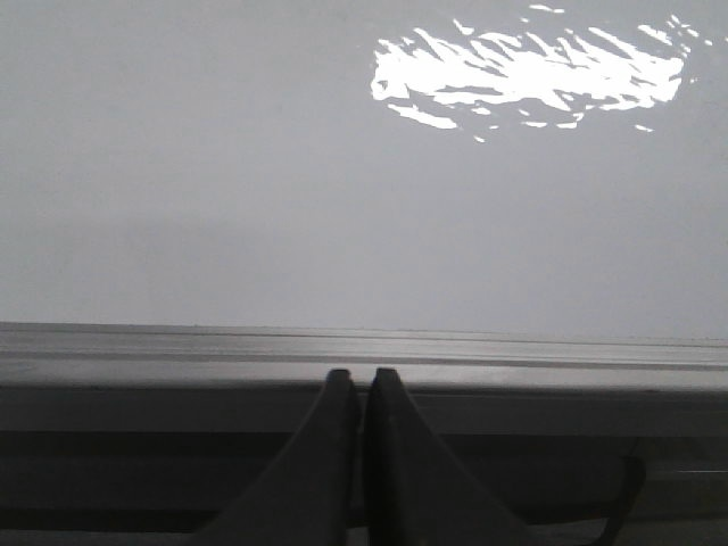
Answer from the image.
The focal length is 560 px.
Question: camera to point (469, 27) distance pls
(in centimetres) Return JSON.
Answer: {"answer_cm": 20.9}

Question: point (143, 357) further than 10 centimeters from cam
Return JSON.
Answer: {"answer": true}

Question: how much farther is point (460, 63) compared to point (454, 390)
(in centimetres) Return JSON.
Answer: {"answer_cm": 3.7}

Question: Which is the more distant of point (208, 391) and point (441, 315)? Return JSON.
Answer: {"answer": "point (441, 315)"}

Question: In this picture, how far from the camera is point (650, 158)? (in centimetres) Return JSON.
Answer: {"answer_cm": 20.9}

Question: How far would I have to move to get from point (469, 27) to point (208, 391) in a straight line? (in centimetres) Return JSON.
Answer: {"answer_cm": 15.6}

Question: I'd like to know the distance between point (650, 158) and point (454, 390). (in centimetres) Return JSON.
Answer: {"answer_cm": 11.6}

